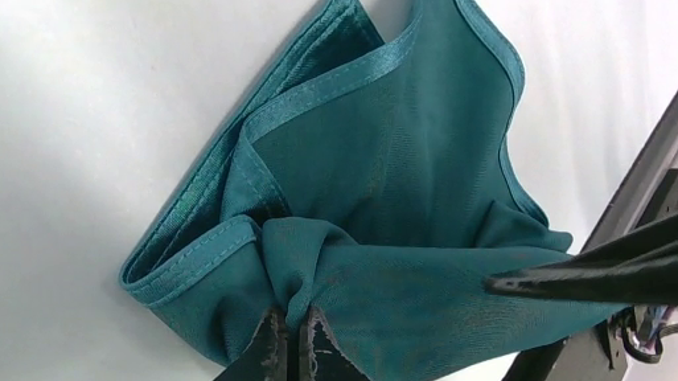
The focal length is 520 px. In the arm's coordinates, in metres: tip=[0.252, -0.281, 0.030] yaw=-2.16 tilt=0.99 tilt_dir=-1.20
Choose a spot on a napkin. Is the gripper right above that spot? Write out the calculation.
Napkin: pixel (402, 188)
Going straight down, the gripper lands at: (261, 307)
Offset right in the image ≈ 0.072 m
Offset up in the image ≈ 0.036 m
Image right, in the arm's axes = (cos(yaw), sin(yaw)) = (cos(-2.16), sin(-2.16)) = (-0.556, -0.831)
Image up, in the arm's axes = (-sin(yaw), cos(yaw)) = (0.831, -0.556)
Move = offset right * image right + offset up * image up = 0.072 * (-0.556, -0.831) + 0.036 * (0.831, -0.556) = (-0.010, -0.080) m
Goal = tip + move = (0.252, -0.281) + (-0.010, -0.080) = (0.242, -0.361) m
Length of the move = sqrt((-0.010)^2 + (-0.080)^2) = 0.081 m
Lined up (within 0.02 m)? 0.081 >= 0.02, so no
